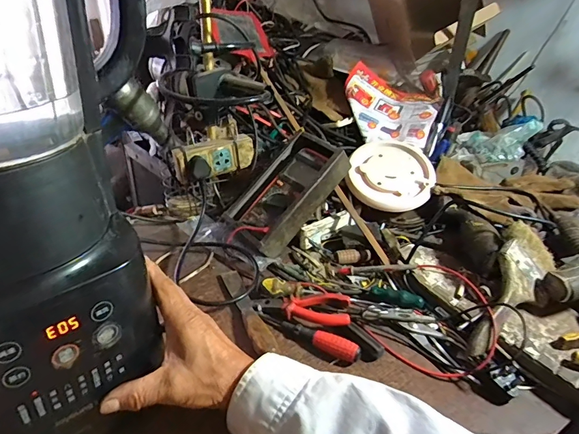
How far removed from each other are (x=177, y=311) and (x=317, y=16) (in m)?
1.04

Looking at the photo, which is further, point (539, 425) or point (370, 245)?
point (370, 245)

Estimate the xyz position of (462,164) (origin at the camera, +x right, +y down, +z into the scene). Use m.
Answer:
(0.343, -0.104, 0.790)

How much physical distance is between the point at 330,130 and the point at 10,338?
663 millimetres

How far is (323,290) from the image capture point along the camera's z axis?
1.858ft

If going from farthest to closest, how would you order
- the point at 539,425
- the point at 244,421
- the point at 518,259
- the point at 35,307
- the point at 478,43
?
the point at 478,43 > the point at 518,259 > the point at 539,425 > the point at 244,421 > the point at 35,307

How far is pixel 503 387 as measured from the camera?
0.44 m

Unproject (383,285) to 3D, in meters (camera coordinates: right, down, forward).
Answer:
(0.140, 0.101, 0.590)

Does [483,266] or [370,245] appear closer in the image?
[483,266]

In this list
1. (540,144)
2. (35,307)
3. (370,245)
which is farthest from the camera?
(540,144)

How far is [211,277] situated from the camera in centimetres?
59.0

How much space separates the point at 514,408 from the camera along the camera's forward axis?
43.9 cm

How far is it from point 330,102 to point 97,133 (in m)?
0.66

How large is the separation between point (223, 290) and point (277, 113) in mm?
425

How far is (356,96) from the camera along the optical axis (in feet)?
2.80

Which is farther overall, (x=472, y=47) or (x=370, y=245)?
(x=472, y=47)

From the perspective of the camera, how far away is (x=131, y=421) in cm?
38.3

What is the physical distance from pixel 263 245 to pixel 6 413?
36.6cm

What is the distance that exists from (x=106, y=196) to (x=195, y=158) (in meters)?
0.31

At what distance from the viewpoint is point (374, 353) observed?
47.1 cm

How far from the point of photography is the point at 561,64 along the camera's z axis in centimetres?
104.0

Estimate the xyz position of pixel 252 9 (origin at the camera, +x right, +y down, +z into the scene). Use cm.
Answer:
(-10.3, -57.0, 109.3)

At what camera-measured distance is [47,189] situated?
27.0cm
